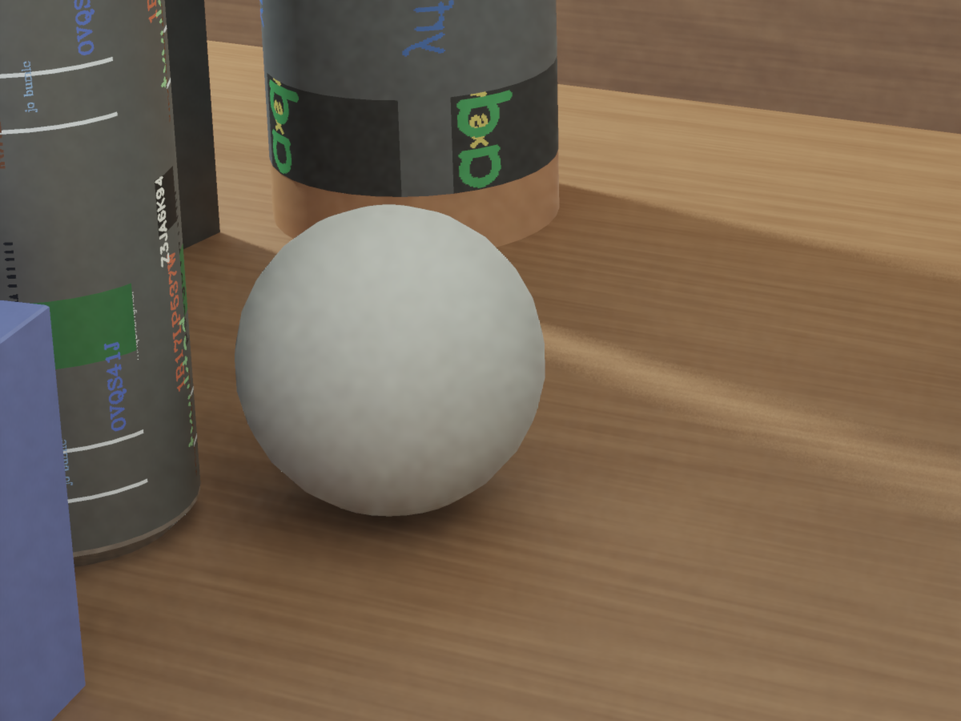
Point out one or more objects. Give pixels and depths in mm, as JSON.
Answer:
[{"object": "ball", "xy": [389, 360], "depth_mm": 466}]

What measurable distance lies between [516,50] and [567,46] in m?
0.313

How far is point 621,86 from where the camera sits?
92.3 centimetres

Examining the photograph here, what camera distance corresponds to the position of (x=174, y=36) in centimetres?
61.8

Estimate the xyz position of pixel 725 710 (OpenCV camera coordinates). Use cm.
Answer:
(3.9, 5.6, 43.1)

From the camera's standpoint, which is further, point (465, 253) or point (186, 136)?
point (186, 136)

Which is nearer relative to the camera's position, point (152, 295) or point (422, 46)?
point (152, 295)

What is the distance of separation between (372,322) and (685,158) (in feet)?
0.775

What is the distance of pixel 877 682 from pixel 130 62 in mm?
161

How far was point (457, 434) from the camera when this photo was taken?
1.551 feet

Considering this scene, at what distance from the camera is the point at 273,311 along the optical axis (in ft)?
1.563

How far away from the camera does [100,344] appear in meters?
0.466

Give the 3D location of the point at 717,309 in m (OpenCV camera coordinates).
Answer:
(0.052, -0.011, 0.591)

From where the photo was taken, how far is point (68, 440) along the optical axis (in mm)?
470

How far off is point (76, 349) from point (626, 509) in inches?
4.20

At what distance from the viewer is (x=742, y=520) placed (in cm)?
49.4

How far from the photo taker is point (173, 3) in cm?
61.5

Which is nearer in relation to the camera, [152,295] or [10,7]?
[10,7]
